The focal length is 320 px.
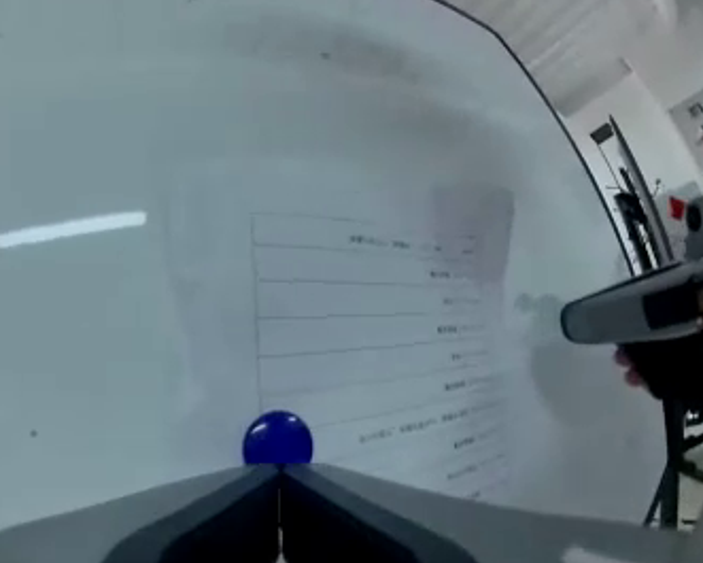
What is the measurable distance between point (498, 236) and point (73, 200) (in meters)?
0.298

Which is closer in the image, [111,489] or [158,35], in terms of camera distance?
[111,489]

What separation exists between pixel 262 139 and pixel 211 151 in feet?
0.108

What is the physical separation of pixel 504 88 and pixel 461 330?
1.256 ft

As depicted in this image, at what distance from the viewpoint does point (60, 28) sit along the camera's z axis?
12.0 cm

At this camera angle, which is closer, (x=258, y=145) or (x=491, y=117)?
(x=258, y=145)

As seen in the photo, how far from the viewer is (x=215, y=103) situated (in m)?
0.164

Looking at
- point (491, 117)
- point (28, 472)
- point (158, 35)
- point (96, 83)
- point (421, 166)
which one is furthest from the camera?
point (491, 117)

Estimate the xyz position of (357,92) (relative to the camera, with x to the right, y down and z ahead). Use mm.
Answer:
(10, -146, 234)

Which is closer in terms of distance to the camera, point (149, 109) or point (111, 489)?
point (111, 489)

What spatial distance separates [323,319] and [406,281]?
6.4 cm

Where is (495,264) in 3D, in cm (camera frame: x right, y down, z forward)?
(11.6, -1.4, 25.9)

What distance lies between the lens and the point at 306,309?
0.519ft

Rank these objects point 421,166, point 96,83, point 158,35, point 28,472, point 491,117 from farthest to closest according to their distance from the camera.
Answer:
point 491,117
point 421,166
point 158,35
point 96,83
point 28,472

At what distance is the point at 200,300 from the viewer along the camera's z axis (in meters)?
0.131

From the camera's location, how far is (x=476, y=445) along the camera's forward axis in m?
0.204

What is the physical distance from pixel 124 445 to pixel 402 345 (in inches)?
5.93

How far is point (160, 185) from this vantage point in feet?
0.438

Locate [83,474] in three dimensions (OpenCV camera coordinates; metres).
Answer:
(-0.100, 0.078, 0.084)

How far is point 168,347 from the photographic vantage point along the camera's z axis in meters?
0.118

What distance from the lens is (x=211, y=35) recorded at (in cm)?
17.9

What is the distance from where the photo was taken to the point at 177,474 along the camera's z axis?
0.345 ft

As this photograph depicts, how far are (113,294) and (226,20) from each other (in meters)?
0.219
